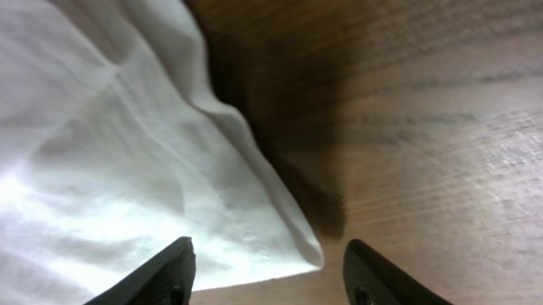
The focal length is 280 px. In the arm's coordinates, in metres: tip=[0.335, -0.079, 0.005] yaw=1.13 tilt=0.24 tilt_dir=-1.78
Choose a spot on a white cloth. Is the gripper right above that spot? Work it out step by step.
White cloth: at (137, 169)
Where the gripper would land: (277, 222)
Offset right in the picture ≈ -0.058 m
Offset up in the picture ≈ 0.017 m
Picture right, in the arm's axes = (cos(yaw), sin(yaw)) = (cos(1.13), sin(1.13)) = (0.427, 0.904)
Picture up, in the arm's axes = (-sin(yaw), cos(yaw)) = (-0.904, 0.427)
Move = offset right · picture right + offset up · picture up = -0.058 · (0.427, 0.904) + 0.017 · (-0.904, 0.427) = (-0.040, -0.045) m
Target = tip + move = (0.335, -0.079) + (-0.040, -0.045) = (0.295, -0.124) m
Length of the move = √((-0.040)² + (-0.045)²) = 0.060 m
Lined up (within 0.02 m)? 0.060 ≥ 0.02, so no
